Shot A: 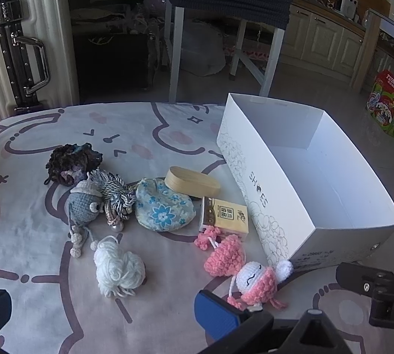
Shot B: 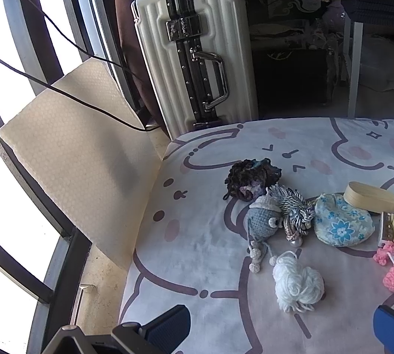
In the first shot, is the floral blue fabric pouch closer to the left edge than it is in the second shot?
Yes

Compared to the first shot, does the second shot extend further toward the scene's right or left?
Left

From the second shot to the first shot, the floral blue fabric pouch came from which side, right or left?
Right

